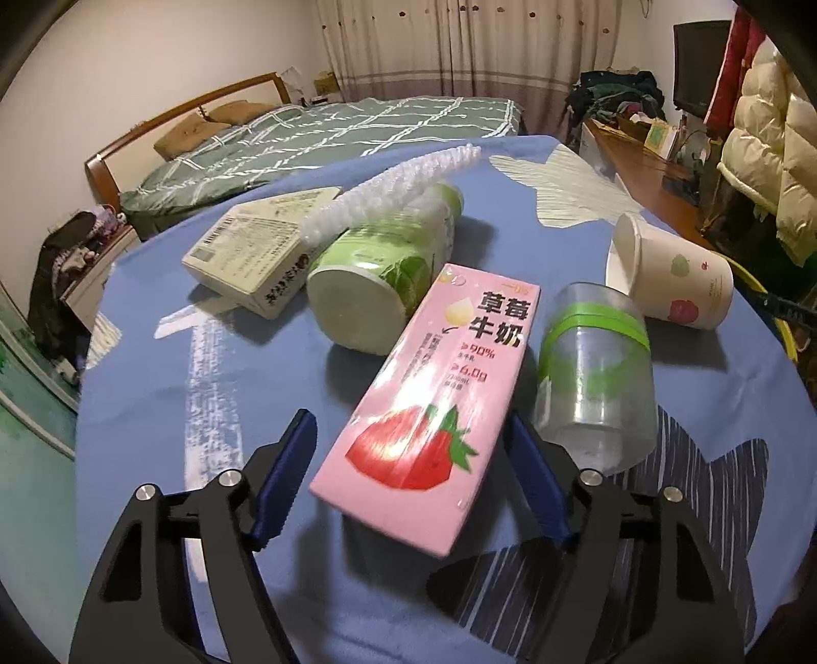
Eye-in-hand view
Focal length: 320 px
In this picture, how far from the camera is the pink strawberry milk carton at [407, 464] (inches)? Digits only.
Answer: 3.4
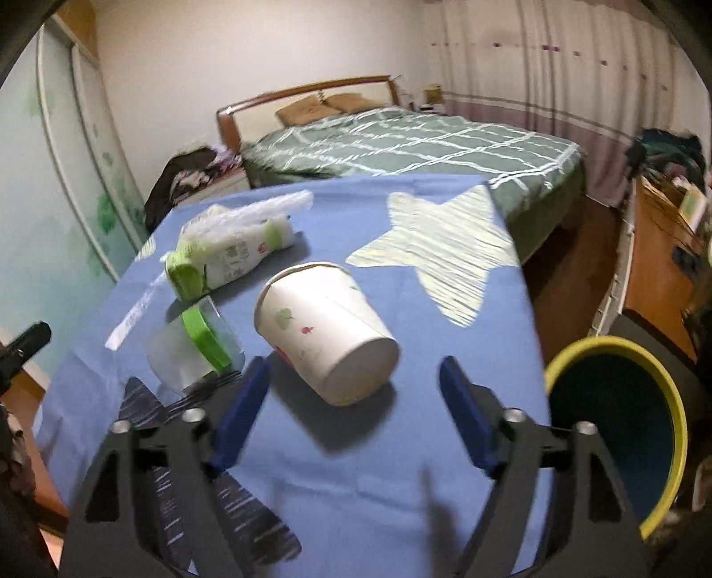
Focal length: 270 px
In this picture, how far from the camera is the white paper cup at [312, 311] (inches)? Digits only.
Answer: 6.2
